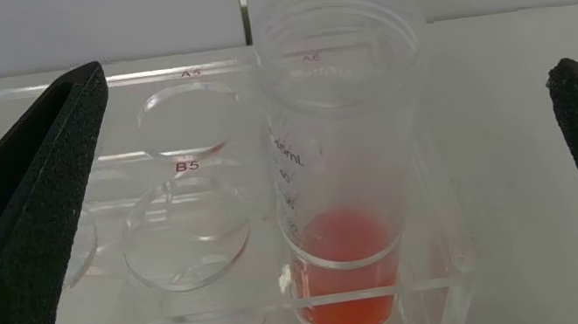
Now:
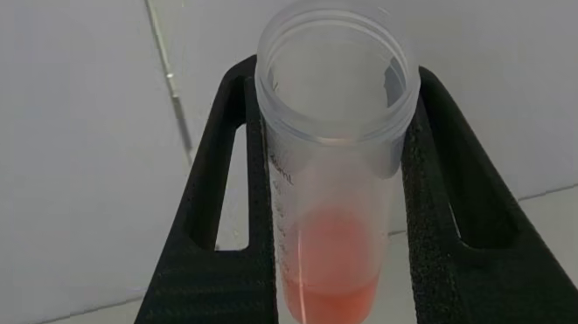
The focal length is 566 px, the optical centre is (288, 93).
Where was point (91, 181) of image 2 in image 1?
out of view
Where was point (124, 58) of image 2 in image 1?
out of view
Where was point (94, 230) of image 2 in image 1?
out of view
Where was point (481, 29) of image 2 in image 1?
out of view
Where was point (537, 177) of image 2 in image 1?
out of view
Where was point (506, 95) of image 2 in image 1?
out of view
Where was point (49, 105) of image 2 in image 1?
out of view
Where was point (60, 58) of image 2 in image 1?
out of view
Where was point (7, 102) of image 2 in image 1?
out of view
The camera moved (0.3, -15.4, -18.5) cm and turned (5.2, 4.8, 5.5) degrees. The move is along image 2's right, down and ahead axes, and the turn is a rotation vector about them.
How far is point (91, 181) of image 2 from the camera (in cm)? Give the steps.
Same point in image 1: out of view, so can't triangulate
Estimated depth: about 38.7 cm
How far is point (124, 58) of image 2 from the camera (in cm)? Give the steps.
Same point in image 1: out of view, so can't triangulate
Estimated depth: about 33.5 cm
